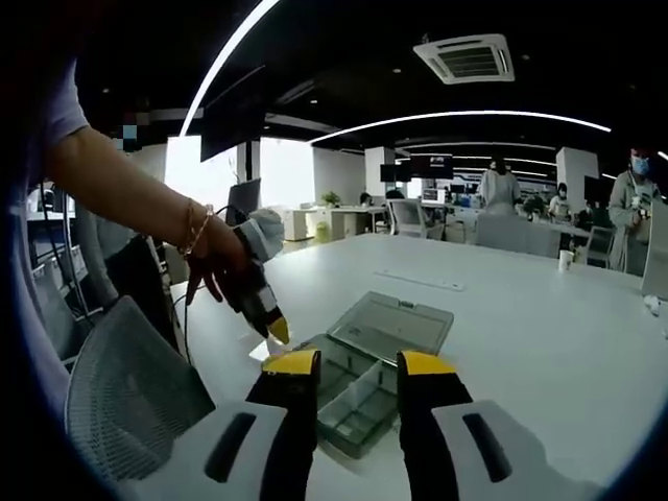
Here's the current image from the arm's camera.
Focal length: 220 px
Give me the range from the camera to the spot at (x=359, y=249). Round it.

103 centimetres

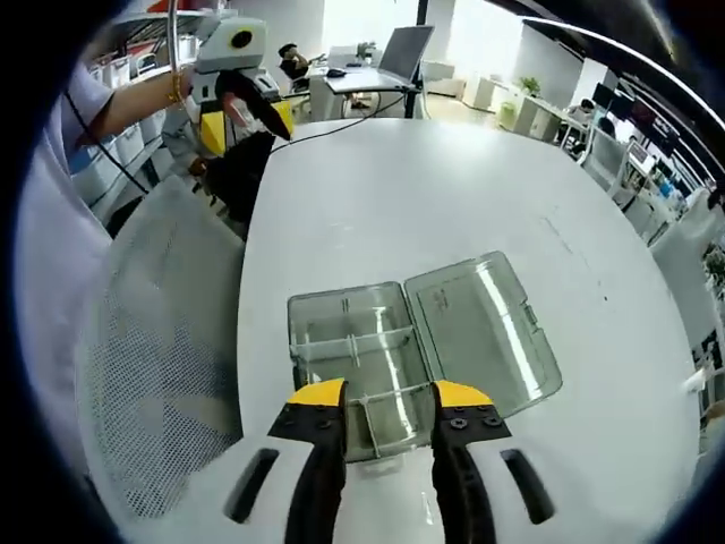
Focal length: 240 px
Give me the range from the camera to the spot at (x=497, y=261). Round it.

24 centimetres

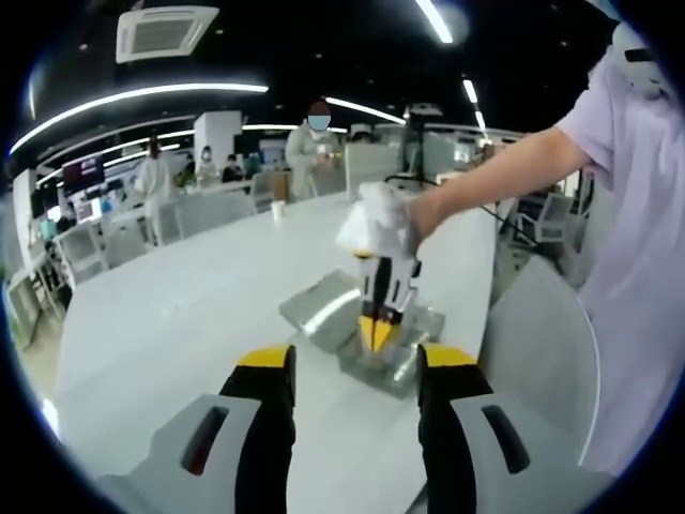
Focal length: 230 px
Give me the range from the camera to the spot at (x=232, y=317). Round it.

42 centimetres

